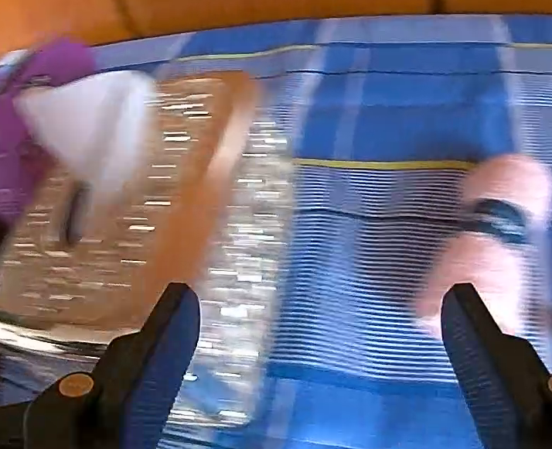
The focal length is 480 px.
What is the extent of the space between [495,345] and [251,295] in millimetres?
136

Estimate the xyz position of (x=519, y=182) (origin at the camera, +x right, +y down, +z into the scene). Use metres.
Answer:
(0.135, -0.021, 0.240)

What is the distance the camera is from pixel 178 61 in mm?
486

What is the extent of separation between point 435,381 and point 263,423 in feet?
0.289

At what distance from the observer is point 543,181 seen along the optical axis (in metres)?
0.244

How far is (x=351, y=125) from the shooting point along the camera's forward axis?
0.354m

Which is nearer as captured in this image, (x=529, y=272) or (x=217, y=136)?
(x=217, y=136)

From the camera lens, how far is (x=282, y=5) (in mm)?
499

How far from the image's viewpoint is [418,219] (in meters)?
0.286

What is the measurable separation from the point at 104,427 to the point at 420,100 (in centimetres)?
34.4

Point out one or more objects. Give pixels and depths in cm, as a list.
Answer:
- pink soft toy (500, 234): 22.3 cm

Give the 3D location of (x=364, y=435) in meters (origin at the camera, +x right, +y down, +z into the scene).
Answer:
(0.040, 0.103, 0.211)

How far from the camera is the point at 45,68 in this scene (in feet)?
0.851

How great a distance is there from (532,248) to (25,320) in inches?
10.57

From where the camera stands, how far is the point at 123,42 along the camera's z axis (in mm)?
560

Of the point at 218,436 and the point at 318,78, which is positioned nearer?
the point at 218,436

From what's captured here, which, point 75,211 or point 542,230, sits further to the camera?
point 542,230

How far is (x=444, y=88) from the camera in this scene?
358mm
